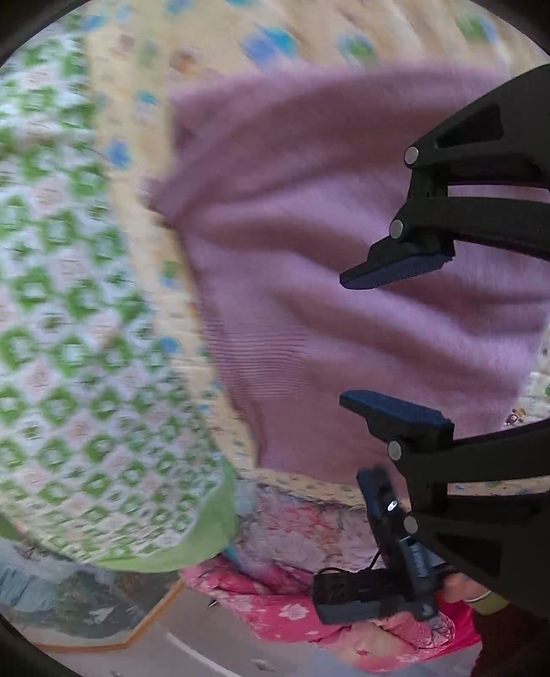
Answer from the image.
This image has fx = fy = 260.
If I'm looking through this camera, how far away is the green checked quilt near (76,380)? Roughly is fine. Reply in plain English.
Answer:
It's roughly 8 in from the lens.
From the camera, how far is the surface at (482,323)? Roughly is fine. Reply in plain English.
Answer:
The surface at (482,323) sits about 6 in away.
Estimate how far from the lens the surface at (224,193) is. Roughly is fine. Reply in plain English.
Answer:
Its depth is about 6 in.
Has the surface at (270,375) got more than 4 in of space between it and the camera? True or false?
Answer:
True
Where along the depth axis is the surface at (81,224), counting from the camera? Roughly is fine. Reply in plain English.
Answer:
Close to 7 in.
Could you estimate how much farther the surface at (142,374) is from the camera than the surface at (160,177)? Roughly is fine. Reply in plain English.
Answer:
About 5 in further away.
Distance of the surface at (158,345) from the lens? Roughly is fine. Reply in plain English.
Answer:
Looks like 12 in.
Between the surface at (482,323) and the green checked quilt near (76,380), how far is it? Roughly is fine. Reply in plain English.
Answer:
That's roughly 15 in.
